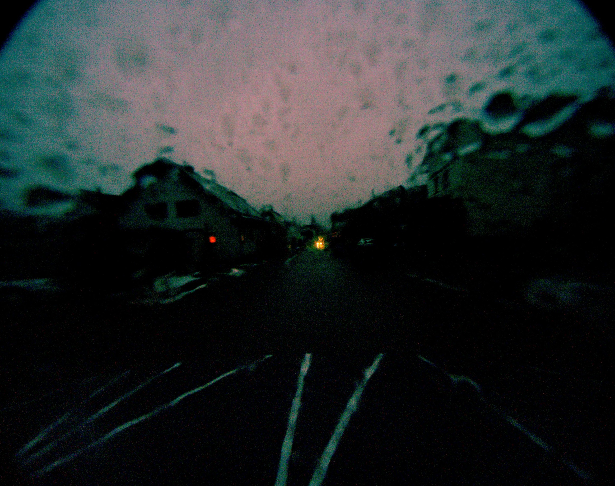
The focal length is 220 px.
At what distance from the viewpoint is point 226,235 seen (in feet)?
59.7

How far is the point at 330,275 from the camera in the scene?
38.3 ft

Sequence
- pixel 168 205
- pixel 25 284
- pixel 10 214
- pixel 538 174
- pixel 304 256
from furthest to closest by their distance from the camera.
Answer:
pixel 10 214 > pixel 304 256 > pixel 168 205 > pixel 538 174 > pixel 25 284

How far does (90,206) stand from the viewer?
31.5 m

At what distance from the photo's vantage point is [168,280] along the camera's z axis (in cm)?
688

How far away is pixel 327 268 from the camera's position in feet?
48.8

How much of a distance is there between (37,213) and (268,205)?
1416 inches

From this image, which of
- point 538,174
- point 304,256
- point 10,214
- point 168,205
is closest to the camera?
point 538,174

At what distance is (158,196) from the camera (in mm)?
18017

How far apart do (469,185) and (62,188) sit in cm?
4734

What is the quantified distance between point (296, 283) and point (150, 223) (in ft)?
52.4

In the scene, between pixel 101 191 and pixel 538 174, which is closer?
pixel 538 174

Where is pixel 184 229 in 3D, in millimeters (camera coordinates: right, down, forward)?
(-10512, -1362, 18192)

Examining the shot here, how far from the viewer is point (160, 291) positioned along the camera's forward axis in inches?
243

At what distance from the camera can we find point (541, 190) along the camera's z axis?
436 inches

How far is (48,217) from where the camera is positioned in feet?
102

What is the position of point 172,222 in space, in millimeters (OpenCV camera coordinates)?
(-11404, -1898, 18135)

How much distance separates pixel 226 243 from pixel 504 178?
1887 centimetres

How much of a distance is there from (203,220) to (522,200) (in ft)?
69.1

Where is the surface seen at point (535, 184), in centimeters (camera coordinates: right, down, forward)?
(1168, -311, 1112)

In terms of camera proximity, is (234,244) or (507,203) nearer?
(507,203)

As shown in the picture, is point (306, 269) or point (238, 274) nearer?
point (238, 274)

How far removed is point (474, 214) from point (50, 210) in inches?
1977
